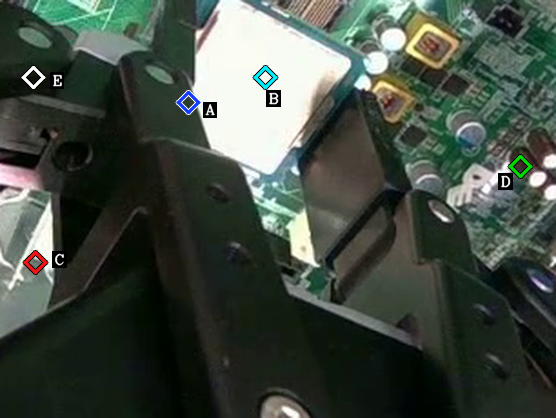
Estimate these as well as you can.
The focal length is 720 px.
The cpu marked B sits 14 cm from the camera.
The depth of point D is 21 cm.
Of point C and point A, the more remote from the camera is point C.
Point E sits 10 cm from the camera.
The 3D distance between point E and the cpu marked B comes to 6 cm.
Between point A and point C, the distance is 11 cm.
